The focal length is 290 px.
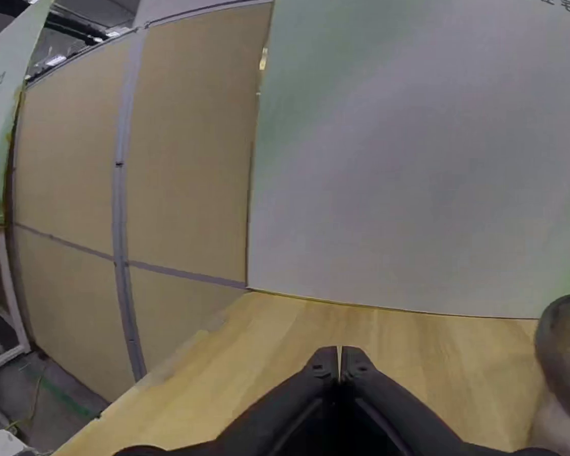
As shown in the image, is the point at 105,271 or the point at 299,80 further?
the point at 105,271

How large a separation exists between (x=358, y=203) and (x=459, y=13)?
0.459 m

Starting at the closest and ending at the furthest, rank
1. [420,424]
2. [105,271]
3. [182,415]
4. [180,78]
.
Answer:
[420,424] → [182,415] → [180,78] → [105,271]

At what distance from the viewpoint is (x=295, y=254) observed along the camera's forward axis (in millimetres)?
579

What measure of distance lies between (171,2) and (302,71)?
493mm

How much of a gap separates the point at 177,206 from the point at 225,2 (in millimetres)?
509

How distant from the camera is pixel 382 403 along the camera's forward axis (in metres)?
0.067

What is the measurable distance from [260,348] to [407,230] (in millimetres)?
331

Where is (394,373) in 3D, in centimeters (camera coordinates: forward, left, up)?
(34.4, -14.3, -20.1)

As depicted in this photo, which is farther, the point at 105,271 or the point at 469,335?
the point at 105,271

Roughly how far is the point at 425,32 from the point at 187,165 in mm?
580

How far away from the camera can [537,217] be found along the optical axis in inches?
16.34

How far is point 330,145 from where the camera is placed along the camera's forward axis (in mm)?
528

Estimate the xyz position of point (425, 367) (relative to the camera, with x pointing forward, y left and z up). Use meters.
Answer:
(0.348, -0.192, -0.202)

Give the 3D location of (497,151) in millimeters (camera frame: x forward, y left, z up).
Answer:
(428, -390, 147)

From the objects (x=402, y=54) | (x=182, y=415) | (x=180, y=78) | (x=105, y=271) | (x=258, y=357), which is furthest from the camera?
(x=105, y=271)

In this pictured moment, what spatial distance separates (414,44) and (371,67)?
101mm

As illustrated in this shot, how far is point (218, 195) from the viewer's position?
2.024 feet

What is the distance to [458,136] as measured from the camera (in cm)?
45.0

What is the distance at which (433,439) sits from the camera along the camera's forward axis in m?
0.050

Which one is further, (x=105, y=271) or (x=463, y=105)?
(x=105, y=271)

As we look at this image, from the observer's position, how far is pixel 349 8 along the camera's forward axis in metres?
0.478

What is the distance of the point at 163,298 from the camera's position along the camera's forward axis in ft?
2.338
